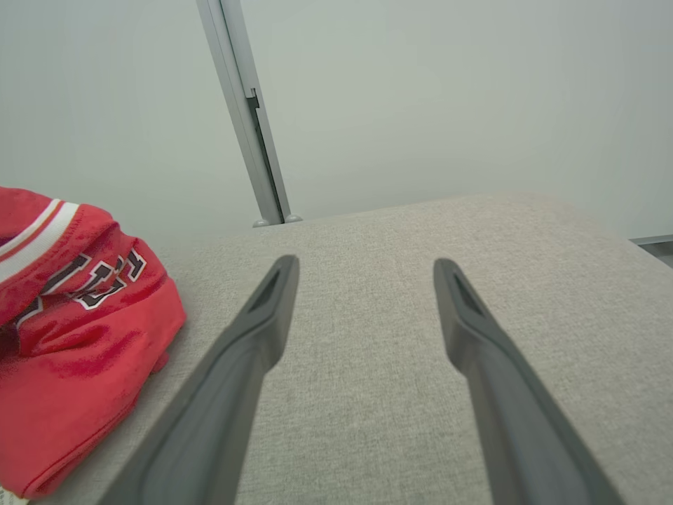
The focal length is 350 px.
Prompt: depth of the surface at <295, 68>
(in inches) Answer in a sentence.
Response: The camera is separated from the surface at <295, 68> by 23.6 inches.

Prompt: Tell me how far it is between the garment @ <63, 315> and the surface at <80, 270>. (in inches) Answer in a sentence.
Response: As the crow flies, the garment @ <63, 315> to the surface at <80, 270> is 1.3 inches.

Prompt: Please estimate how far the surface at <235, 85> lies from the surface at <295, 68>. (in inches) Answer in a sentence.
Response: Taking depth into account, the surface at <235, 85> and the surface at <295, 68> are 4.5 inches apart.

Prompt: Is the gap between the camera and the garment @ <63, 315> smaller than 4 inches? Yes or no?
Response: No.

Prompt: Depth to the surface at <80, 270>, please. (in inches) Answer in a sentence.
Response: From the viewpoint of this photo, the surface at <80, 270> is 9.8 inches away.

Prompt: In this image, which is closer: the surface at <305, 314> or the surface at <6, 36>? Answer in a sentence.
Response: Of the surface at <305, 314> and the surface at <6, 36>, the one in front from the camera's view is the surface at <305, 314>.

